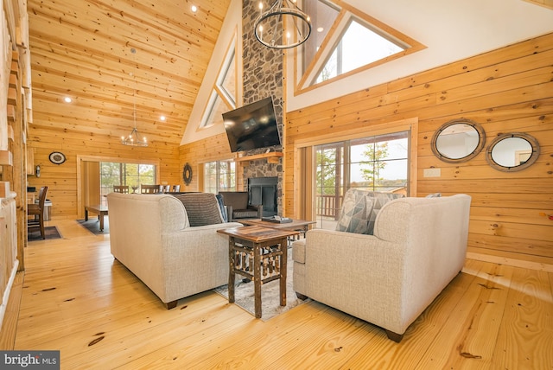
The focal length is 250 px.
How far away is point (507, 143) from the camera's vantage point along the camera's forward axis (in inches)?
108

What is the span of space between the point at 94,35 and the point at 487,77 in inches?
276

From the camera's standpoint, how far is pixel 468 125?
299cm

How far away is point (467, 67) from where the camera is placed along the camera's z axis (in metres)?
3.00

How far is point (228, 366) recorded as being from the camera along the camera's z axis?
1.27m

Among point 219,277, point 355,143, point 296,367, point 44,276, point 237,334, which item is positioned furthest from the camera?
point 355,143

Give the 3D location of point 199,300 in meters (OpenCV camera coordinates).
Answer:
(-0.62, 0.93, 2.00)

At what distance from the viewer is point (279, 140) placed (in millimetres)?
5051

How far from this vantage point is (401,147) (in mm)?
3977

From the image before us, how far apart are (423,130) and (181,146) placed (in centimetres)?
766

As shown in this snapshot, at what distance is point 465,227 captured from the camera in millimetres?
2473

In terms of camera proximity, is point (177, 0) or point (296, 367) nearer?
point (296, 367)

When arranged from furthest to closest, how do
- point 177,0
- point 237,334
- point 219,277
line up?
1. point 177,0
2. point 219,277
3. point 237,334

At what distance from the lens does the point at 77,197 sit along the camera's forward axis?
695 centimetres

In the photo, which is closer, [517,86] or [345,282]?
[345,282]

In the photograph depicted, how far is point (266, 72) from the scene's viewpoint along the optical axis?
5508 millimetres

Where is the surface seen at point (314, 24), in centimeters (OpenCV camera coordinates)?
(72, -306, 475)

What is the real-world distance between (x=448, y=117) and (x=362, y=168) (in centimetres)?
147

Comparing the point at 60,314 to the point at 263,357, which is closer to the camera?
the point at 263,357

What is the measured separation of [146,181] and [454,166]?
8517mm

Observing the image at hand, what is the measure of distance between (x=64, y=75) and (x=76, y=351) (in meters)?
6.57

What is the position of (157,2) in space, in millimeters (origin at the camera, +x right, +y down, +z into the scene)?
(-2508, -3858, 5258)

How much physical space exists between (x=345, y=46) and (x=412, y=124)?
1.92 meters
